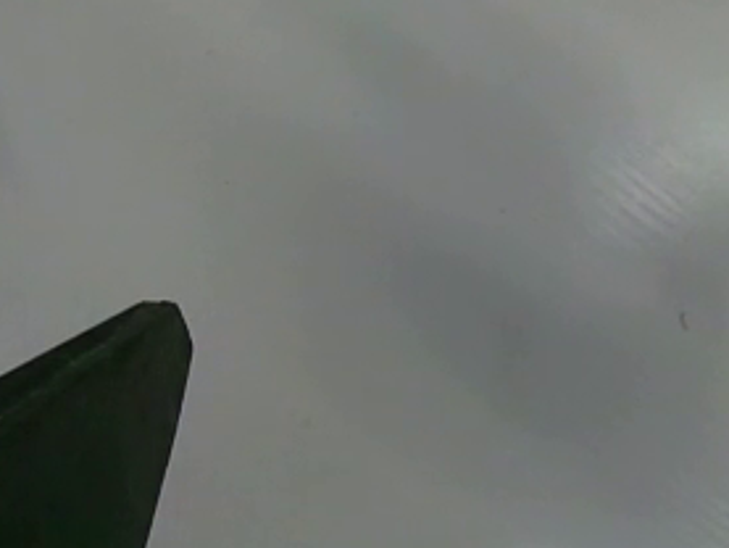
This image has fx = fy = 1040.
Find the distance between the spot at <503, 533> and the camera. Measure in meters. 0.37m
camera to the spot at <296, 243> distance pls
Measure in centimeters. 40cm
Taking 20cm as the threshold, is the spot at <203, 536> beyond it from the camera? yes
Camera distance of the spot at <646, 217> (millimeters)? 354mm
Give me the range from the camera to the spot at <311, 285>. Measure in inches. 16in
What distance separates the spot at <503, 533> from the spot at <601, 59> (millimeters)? 173mm
